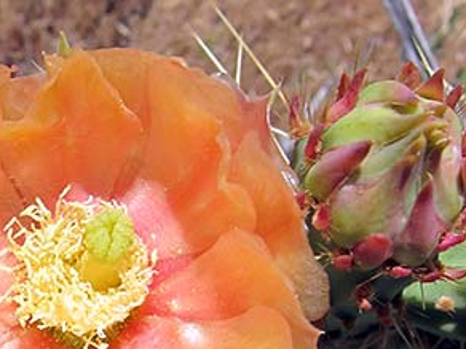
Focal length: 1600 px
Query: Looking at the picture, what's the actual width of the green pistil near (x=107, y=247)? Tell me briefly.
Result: About 0.7 cm, judging by the image.
